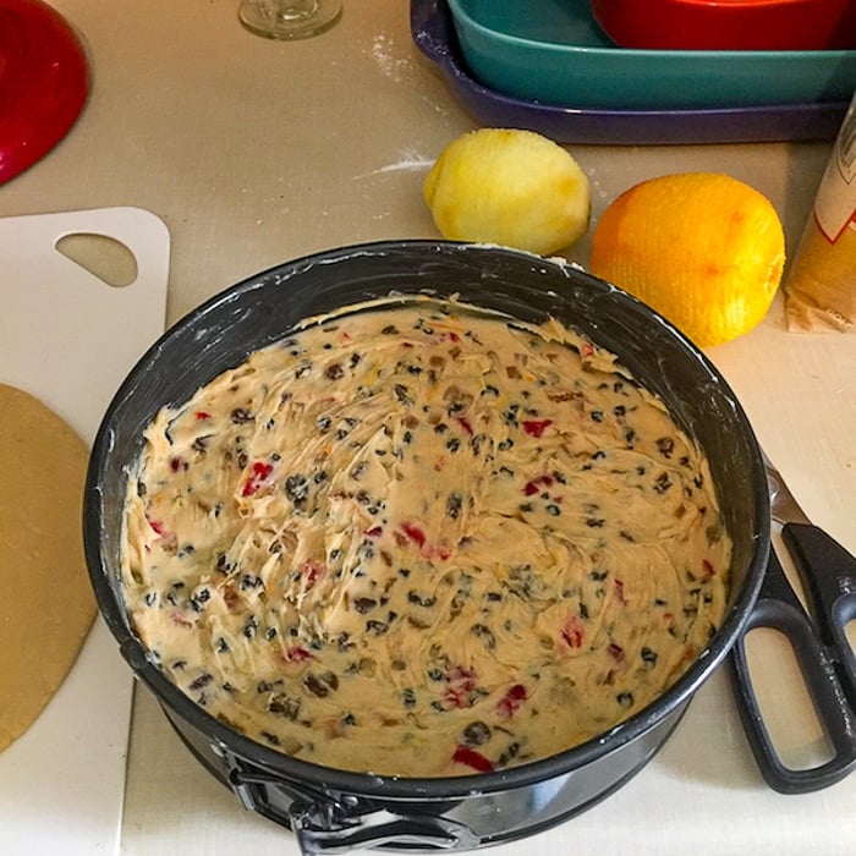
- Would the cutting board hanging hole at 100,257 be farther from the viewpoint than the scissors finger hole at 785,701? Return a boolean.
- true
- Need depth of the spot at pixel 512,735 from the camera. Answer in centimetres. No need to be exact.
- approx. 52 cm
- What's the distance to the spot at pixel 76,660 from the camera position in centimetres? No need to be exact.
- approx. 57 cm
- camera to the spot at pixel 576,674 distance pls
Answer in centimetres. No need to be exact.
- approx. 54 cm
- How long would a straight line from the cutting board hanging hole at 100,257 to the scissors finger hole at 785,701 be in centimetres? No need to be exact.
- approx. 34 cm
